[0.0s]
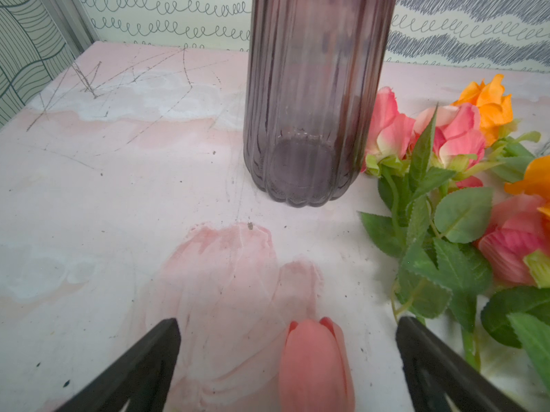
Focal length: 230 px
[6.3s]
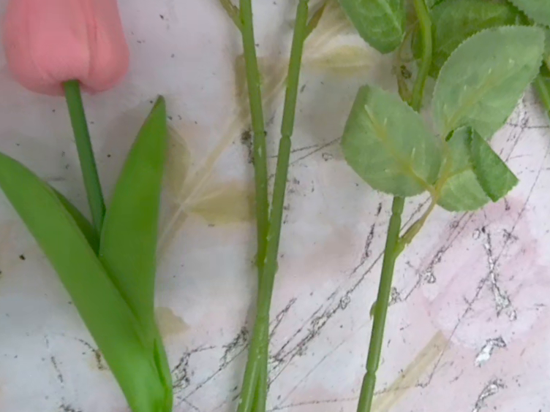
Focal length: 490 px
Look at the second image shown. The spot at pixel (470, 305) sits 8.7 inches from the camera.
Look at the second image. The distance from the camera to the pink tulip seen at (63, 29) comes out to 7.0 inches.
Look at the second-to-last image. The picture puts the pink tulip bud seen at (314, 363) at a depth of 4.3 inches.
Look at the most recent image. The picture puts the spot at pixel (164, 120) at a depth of 8.2 inches.
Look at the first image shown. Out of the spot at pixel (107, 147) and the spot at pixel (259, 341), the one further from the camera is the spot at pixel (107, 147).
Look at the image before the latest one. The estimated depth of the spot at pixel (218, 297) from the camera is 6.1 inches.
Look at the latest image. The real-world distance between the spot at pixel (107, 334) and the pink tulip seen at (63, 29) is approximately 3.8 inches.
